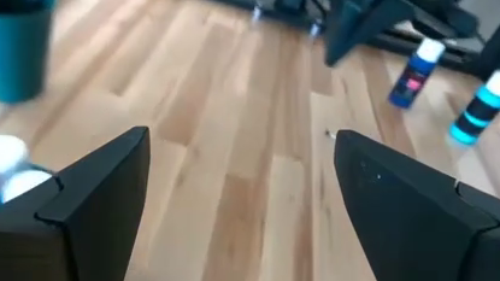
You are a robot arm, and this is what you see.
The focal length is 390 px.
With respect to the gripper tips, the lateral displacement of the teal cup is 0.19 m to the left.
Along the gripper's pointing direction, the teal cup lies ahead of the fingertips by 0.24 m.
